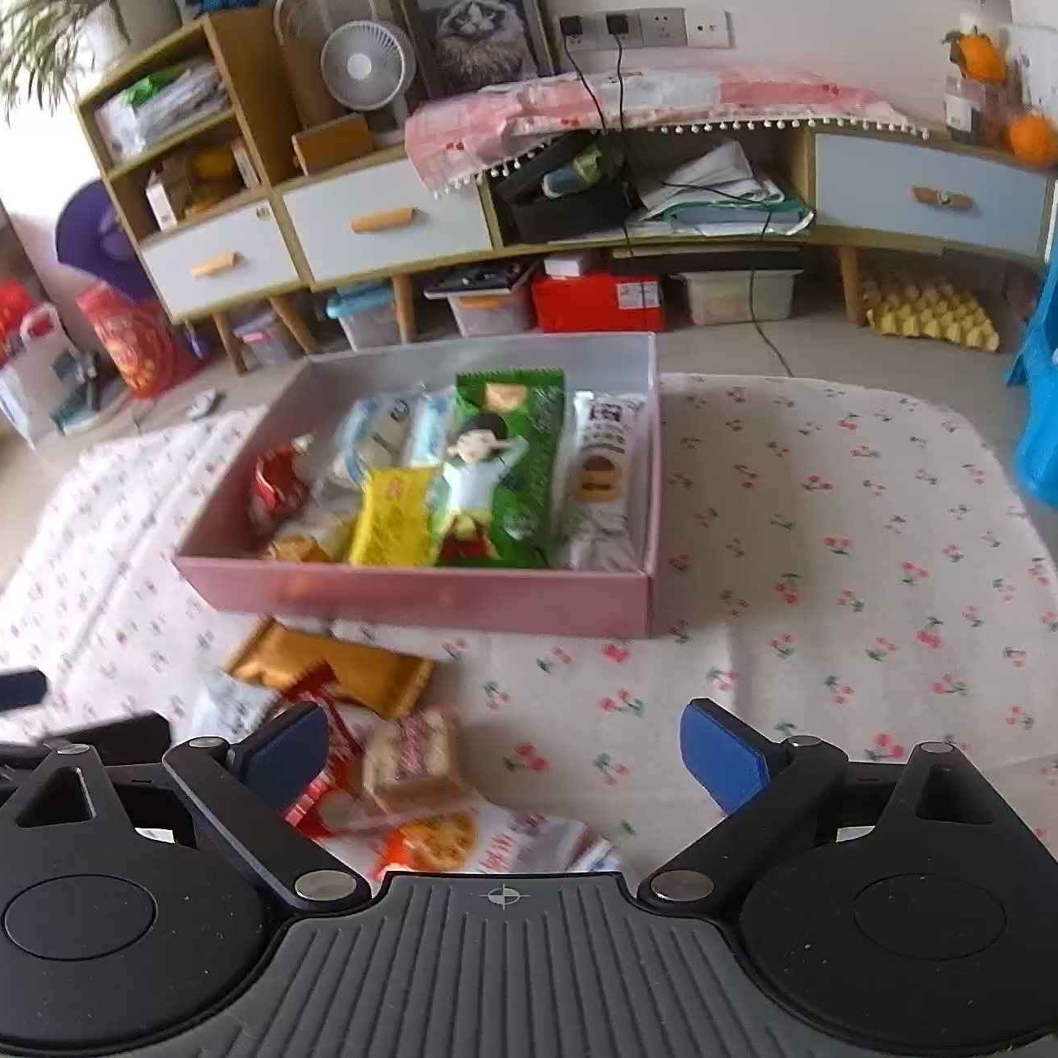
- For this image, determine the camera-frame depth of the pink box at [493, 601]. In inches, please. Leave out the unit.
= 10.3
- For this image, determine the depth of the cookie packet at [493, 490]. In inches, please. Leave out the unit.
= 10.1
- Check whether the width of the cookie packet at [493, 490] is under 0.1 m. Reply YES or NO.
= YES
